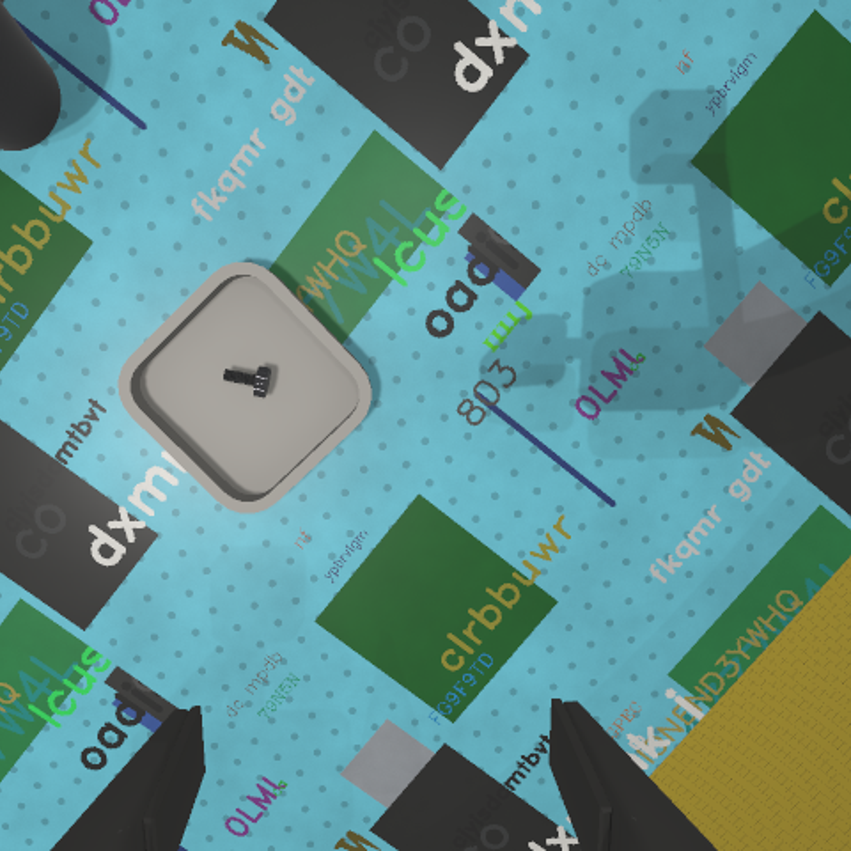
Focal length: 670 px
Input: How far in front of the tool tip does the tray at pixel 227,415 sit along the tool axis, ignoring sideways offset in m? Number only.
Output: 0.311
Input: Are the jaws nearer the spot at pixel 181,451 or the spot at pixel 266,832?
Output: spot at pixel 181,451
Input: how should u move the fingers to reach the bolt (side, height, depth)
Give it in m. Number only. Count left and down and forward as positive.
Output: [+0.076, -0.032, +0.300]
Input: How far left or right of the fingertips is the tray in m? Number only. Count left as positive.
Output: +0.093
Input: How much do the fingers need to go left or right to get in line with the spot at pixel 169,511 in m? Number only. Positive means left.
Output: +0.135
